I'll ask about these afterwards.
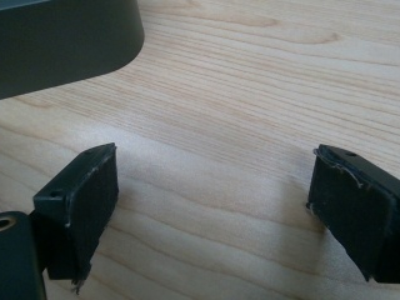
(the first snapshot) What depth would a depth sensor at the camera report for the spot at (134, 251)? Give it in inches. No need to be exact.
around 4in

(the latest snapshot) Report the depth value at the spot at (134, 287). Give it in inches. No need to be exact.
around 3in

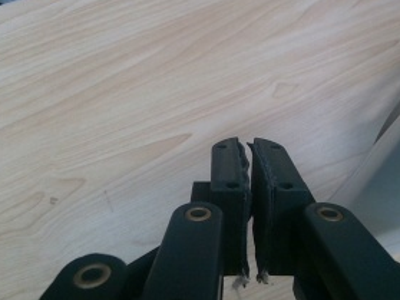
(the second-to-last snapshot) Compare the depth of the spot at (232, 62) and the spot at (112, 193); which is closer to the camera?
the spot at (112, 193)

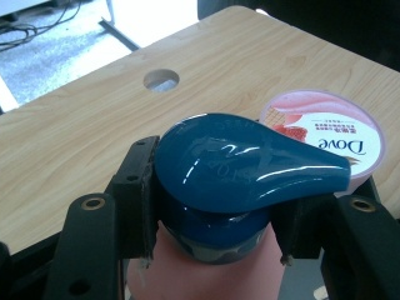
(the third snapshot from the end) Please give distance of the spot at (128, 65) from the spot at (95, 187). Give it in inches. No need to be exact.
around 3in

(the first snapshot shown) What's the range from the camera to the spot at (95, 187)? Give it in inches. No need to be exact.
around 3in

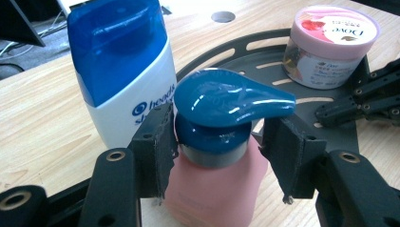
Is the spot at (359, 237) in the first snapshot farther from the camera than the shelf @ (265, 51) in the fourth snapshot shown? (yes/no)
no

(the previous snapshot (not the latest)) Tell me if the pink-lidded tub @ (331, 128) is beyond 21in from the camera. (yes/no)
no

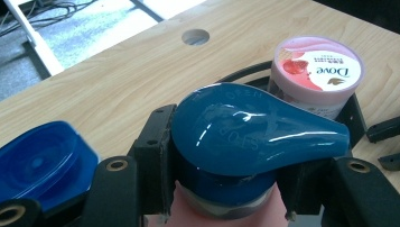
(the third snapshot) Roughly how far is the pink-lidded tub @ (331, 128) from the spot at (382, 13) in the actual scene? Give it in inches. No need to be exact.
around 44in

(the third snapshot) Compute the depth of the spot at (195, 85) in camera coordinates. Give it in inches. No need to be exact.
around 14in

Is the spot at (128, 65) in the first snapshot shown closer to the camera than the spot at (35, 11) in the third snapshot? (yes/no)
yes

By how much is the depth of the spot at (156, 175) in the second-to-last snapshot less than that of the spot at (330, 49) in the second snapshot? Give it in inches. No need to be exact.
6in

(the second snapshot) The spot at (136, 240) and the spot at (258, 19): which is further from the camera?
the spot at (258, 19)

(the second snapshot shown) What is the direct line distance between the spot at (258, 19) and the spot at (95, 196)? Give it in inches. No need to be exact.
around 7in

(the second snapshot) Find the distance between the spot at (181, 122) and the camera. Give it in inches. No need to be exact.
around 8in

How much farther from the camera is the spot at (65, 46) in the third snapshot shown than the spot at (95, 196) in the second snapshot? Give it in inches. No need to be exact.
51in

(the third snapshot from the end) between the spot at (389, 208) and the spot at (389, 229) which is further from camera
the spot at (389, 208)

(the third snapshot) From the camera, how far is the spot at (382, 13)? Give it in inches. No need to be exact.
around 41in

